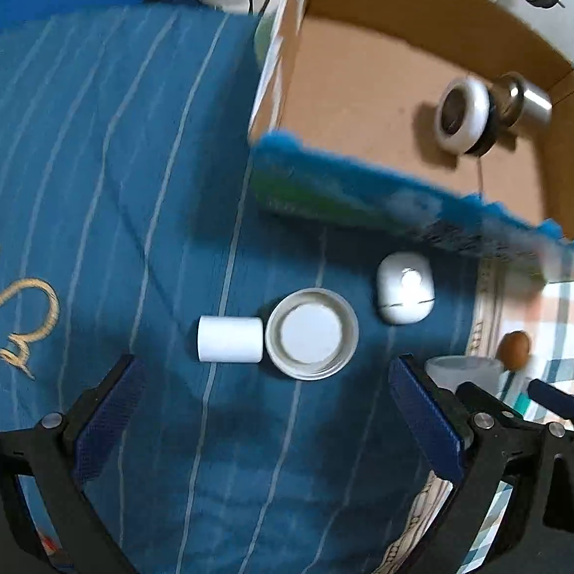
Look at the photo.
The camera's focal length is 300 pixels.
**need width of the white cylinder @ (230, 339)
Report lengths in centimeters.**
It's about 4.7 cm across.

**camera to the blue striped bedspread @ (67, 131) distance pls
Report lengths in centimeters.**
Estimated at 23.3 cm.

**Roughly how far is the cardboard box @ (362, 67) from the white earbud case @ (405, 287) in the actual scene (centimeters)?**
About 21.9 cm.

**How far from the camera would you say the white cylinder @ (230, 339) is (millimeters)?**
It's about 206 mm away.

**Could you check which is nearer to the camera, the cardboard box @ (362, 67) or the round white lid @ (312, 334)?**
The round white lid is closest.

